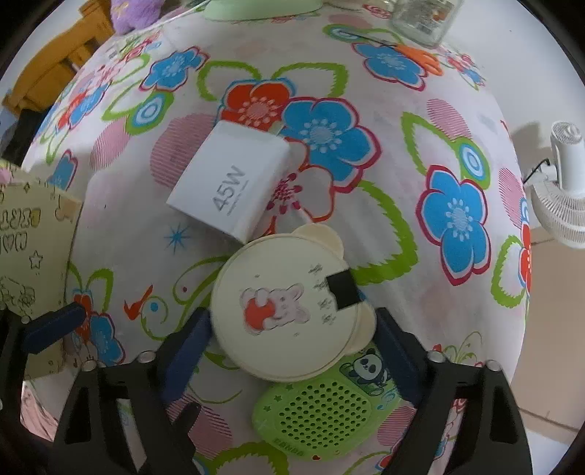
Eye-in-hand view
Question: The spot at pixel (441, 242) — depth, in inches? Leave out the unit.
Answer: 4.8

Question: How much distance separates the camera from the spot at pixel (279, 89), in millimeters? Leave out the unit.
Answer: 137

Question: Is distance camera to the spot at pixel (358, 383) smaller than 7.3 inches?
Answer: yes

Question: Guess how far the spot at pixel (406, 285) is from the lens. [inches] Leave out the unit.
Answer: 4.6

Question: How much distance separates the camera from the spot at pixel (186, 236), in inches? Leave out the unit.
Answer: 4.7

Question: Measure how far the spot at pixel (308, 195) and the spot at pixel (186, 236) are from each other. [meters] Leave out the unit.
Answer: 0.074

